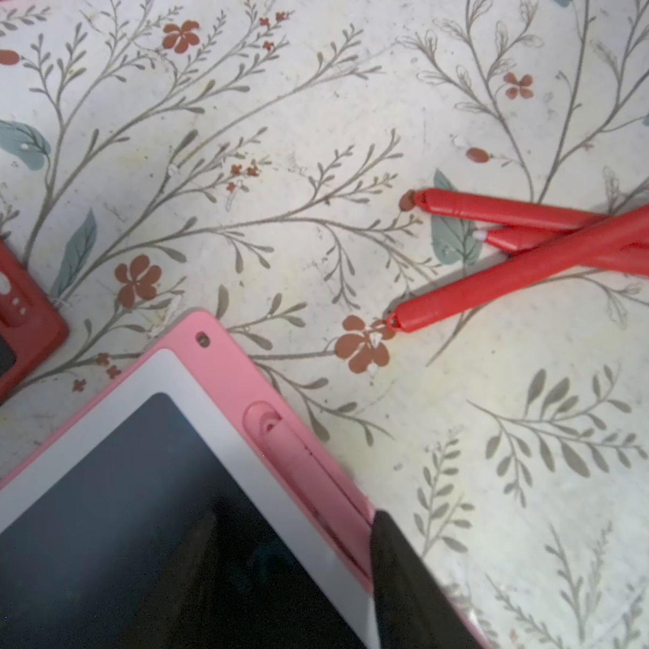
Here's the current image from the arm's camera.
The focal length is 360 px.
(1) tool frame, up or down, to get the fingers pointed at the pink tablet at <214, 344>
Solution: up
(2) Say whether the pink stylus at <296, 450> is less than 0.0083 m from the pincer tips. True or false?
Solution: False.
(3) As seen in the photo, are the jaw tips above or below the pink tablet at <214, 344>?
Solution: Below.
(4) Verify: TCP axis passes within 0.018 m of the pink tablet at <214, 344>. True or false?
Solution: False.
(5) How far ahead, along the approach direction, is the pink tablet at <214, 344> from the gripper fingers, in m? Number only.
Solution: 0.033
